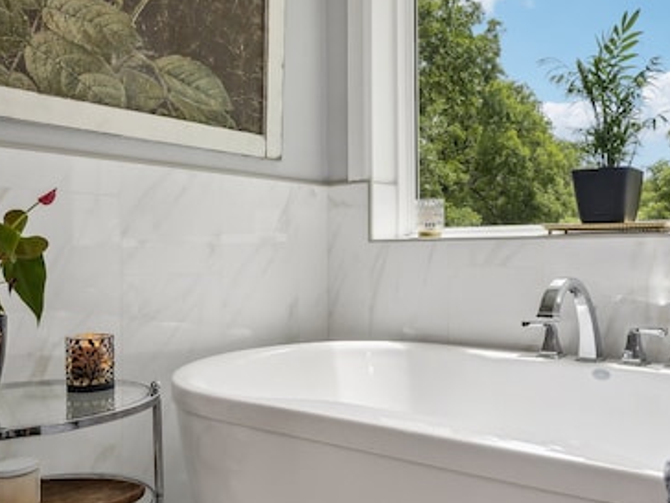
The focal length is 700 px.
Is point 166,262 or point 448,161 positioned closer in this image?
point 166,262

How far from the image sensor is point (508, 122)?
7.57 feet

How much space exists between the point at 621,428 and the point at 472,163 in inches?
42.3

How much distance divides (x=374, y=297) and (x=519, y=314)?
513 mm

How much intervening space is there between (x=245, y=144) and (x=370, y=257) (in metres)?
0.54

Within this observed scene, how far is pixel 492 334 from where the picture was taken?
202cm

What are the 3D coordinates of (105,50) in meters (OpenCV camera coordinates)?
(-0.54, -0.48, 1.77)

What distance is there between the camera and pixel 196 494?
1405mm

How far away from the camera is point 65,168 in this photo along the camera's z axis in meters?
1.68

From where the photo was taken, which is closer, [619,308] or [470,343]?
[619,308]

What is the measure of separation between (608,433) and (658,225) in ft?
1.79

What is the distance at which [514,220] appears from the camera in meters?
2.25

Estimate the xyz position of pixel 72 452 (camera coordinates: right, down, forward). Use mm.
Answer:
(-595, 461, 1689)

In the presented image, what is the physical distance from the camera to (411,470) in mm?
1060

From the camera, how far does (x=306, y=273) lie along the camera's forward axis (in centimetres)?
231

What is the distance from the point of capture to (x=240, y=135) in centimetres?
208

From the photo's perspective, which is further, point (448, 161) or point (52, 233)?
point (448, 161)

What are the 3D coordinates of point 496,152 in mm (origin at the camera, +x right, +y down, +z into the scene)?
(545, -335, 2325)

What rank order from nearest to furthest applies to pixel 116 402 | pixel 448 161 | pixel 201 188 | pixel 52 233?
pixel 116 402
pixel 52 233
pixel 201 188
pixel 448 161

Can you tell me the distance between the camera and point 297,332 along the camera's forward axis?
2279mm

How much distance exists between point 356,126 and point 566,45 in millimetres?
725

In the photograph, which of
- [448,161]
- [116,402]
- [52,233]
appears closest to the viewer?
[116,402]

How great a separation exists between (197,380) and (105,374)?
172mm
